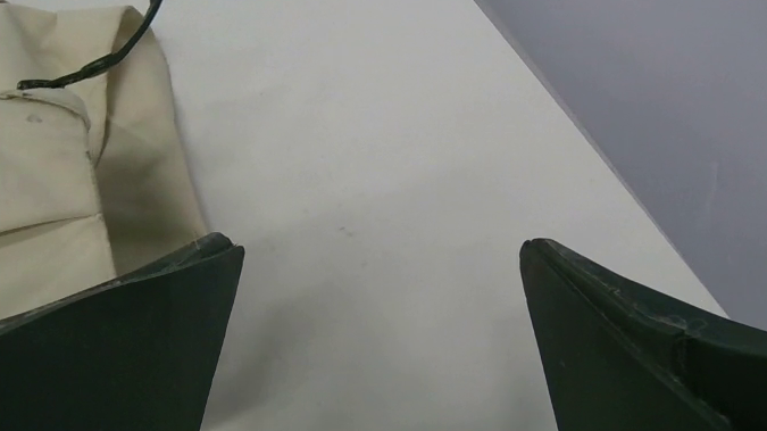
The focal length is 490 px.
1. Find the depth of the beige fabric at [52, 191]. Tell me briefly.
Depth: 12.4 cm.
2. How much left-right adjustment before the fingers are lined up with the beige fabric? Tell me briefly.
Just about 8.3 cm to the left.
